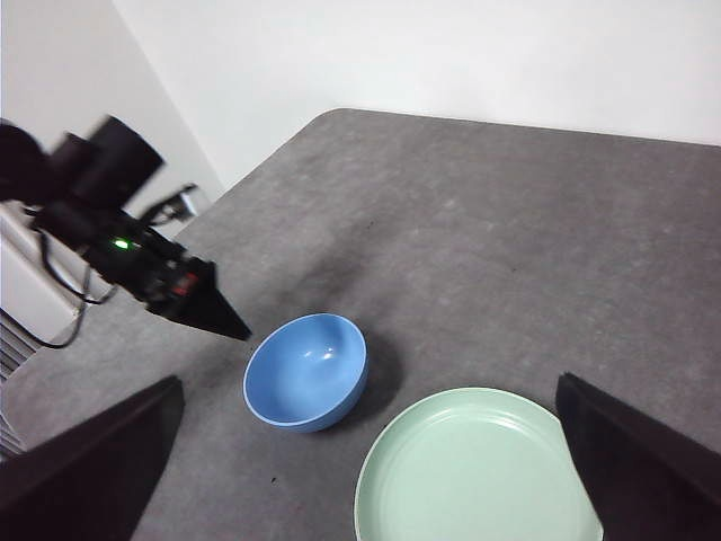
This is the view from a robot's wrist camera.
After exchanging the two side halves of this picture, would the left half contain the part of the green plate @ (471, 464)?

Yes

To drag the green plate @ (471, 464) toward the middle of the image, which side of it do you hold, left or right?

Left

